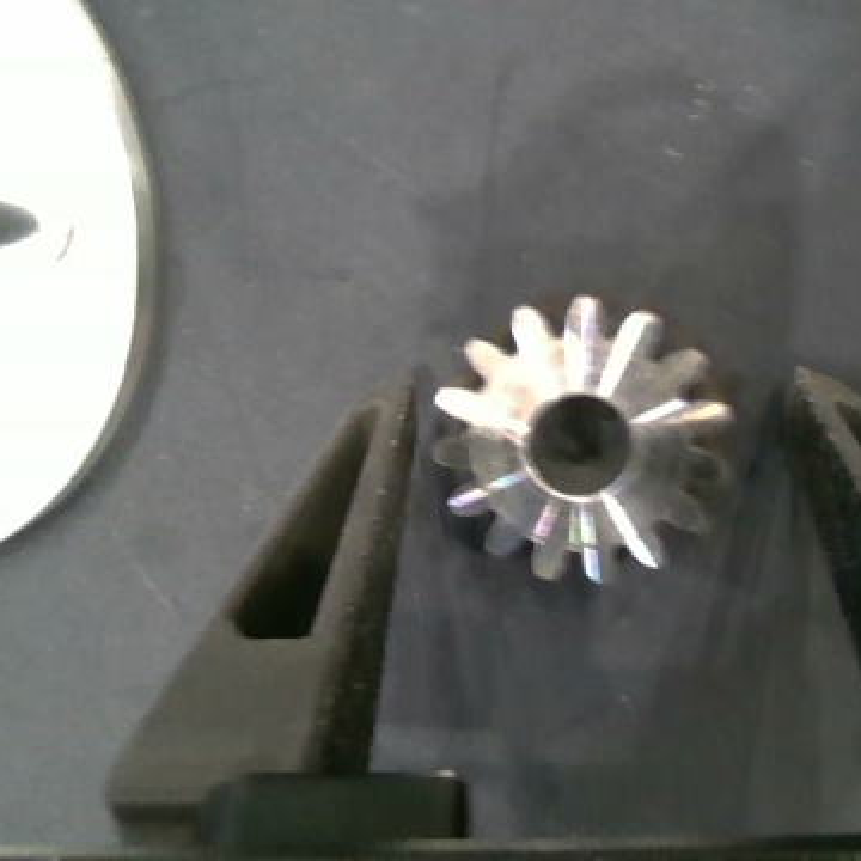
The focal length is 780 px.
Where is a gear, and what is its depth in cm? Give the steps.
Position in the image: (582, 455)
Opposite edges: (570, 553), (592, 300)
Apparent size = √((592 - 570)² + (553 - 300)²) = 254 px
Real size ≈ 3.8 cm
Depth = focal length × real size / apparent size = 780 × 3.8 / 254 = 11.7 cm
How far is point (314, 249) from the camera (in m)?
0.132
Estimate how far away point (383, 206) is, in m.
0.129
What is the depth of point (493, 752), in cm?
15.3
